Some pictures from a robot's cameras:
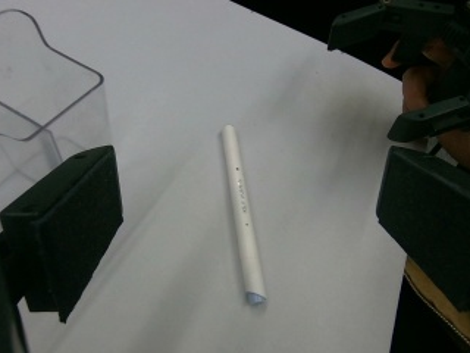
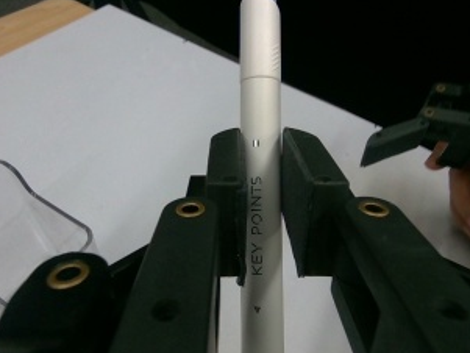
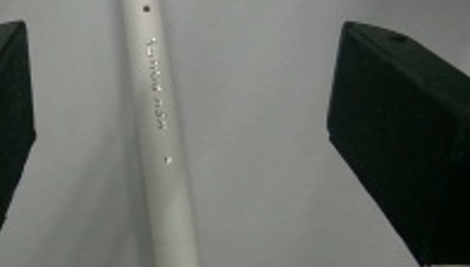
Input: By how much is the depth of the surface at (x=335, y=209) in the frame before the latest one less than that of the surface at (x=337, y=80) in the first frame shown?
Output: 283mm
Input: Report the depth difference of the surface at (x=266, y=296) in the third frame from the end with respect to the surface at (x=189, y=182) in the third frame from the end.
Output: -40mm
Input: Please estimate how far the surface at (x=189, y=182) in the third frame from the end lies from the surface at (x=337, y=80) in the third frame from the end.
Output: 217mm
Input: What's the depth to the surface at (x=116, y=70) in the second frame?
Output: 377mm
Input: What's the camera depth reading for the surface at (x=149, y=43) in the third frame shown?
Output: 161mm
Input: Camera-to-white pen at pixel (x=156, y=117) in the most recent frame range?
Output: 159mm
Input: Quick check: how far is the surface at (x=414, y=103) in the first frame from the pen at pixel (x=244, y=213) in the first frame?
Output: 167mm
